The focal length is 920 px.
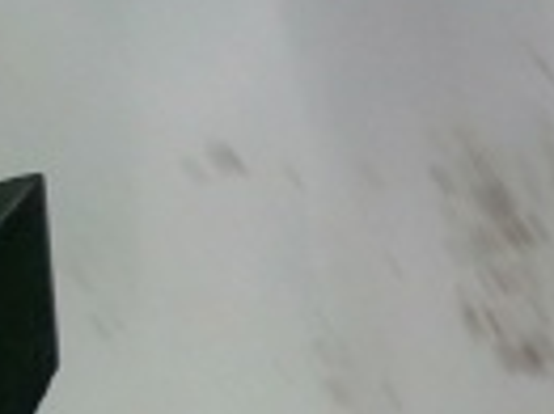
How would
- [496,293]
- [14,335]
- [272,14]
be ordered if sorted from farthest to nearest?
[272,14] → [496,293] → [14,335]

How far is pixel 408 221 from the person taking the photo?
0.268 metres

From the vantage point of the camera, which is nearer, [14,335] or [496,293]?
[14,335]

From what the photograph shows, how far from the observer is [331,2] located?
0.288 metres

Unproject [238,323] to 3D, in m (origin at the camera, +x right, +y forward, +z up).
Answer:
(-0.011, 0.261, -0.033)

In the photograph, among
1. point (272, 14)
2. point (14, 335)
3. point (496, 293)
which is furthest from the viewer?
point (272, 14)

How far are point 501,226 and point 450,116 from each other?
37 mm

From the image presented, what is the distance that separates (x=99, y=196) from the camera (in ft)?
0.893

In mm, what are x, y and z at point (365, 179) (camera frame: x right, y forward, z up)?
(26, 272, 8)

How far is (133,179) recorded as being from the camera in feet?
0.897

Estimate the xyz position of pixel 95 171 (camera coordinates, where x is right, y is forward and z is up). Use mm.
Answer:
(-54, 274, 11)

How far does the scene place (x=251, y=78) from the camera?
0.281 metres

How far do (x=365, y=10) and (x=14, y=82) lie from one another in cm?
11.1

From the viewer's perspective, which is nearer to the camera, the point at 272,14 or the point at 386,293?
the point at 386,293

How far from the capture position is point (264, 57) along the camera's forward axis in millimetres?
283

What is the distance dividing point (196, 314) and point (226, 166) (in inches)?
1.76

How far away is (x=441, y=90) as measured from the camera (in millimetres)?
278

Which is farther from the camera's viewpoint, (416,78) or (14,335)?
(416,78)

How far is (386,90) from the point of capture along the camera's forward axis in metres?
0.279

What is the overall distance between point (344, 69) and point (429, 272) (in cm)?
6.7

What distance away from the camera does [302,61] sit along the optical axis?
0.282 meters

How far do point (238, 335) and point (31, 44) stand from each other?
0.112 metres
